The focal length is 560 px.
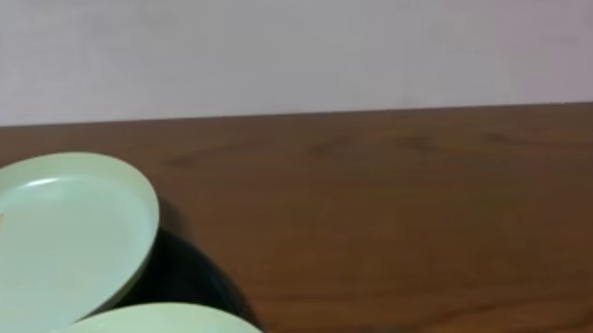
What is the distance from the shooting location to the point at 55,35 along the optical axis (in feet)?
1.834

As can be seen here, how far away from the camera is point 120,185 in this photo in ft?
1.312

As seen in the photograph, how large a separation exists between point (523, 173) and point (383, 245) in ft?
0.512

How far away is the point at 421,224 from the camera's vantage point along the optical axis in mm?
423

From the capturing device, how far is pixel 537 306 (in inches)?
13.66

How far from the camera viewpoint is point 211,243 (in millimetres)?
407

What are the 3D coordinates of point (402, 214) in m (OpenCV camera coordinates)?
(0.078, 0.037, 0.437)

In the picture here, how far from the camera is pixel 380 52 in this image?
0.582 meters

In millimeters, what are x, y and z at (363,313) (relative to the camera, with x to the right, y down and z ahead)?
(39, 90, 343)

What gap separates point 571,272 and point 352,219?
145mm

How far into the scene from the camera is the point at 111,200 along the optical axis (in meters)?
0.398

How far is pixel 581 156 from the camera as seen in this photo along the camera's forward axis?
50.7cm

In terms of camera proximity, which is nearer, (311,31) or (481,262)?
(481,262)

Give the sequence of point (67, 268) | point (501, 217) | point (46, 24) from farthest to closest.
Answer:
point (46, 24) > point (501, 217) > point (67, 268)

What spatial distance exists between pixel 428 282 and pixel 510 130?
0.808 ft

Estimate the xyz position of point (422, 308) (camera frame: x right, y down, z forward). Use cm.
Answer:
(7.5, 8.6, 34.6)

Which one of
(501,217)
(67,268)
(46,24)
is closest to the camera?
(67,268)

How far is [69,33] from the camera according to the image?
558mm

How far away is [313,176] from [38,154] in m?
0.289

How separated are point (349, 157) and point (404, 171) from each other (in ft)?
0.171

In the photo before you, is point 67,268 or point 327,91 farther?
point 327,91

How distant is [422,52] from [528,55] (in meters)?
0.103

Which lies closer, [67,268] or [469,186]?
[67,268]
